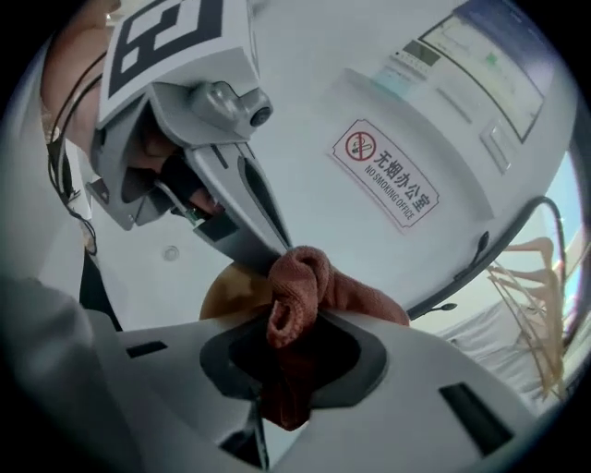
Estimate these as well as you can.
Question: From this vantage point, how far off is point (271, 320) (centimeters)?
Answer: 8.2

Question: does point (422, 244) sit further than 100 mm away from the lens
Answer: Yes

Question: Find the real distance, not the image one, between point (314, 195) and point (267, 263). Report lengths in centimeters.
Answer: 28.2

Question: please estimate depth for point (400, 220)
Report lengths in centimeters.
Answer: 26.1

